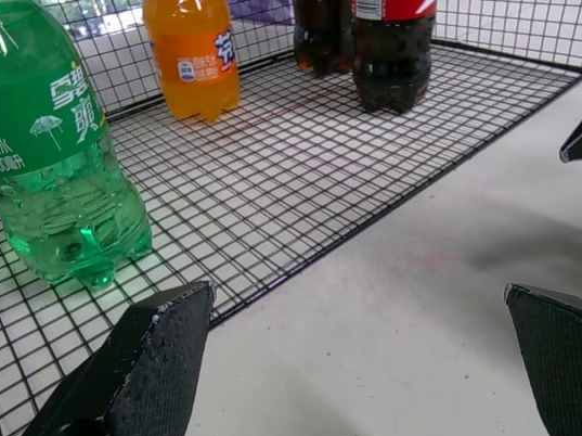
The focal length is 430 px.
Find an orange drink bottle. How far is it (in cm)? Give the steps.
Position in the image: (192, 54)
Edge pixels: (156, 64), (235, 53)
Size in pixels = √((235 - 156)² + (64 - 53)²) = 80 px
Real size ≈ 5.7 cm
Depth = focal length × real size / size in pixels = 430 × 5.7 / 80 = 30.6 cm
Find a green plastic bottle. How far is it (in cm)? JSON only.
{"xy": [51, 163], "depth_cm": 16.2}
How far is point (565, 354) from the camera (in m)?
0.08
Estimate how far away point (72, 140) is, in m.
0.17
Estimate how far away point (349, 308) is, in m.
0.18
